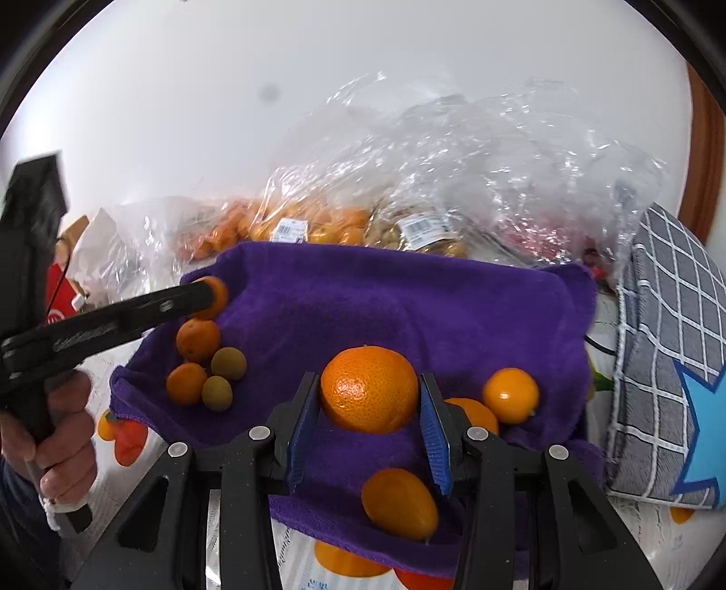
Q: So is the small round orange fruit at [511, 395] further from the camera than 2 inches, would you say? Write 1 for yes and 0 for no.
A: 1
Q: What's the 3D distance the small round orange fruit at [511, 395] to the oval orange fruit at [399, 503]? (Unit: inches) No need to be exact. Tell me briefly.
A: About 3 inches.
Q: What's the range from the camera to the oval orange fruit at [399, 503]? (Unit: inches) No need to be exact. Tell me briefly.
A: Depth: 4 inches.
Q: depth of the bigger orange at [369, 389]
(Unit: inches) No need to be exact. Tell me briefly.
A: Looks like 4 inches.
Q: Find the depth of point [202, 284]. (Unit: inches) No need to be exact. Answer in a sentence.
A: The camera is 6 inches from point [202, 284].
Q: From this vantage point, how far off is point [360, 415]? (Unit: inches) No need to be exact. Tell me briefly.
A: Approximately 4 inches.
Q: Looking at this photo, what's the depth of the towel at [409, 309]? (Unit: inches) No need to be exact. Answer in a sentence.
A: Its depth is about 9 inches.
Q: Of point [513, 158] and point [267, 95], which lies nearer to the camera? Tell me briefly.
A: Point [513, 158], it seems.
